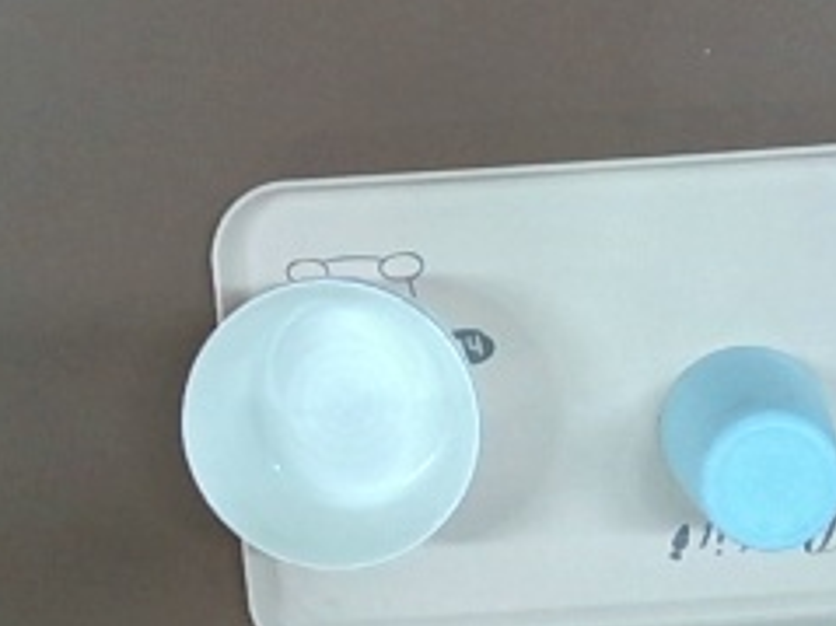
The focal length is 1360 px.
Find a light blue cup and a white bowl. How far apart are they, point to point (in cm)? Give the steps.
Light blue cup: pixel (746, 435), depth ≈ 51.0 cm
White bowl: pixel (327, 393), depth ≈ 57.8 cm
Gap across the image ≈ 16.9 cm
Depth gap = 57.8 − 51.0 = 6.8 cm
Distance = √(gap across the image² + depth gap²) = √(16.9² + 6.8²) = 18.2 cm
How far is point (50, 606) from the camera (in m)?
0.61
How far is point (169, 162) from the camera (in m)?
0.58
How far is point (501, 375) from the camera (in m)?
0.59
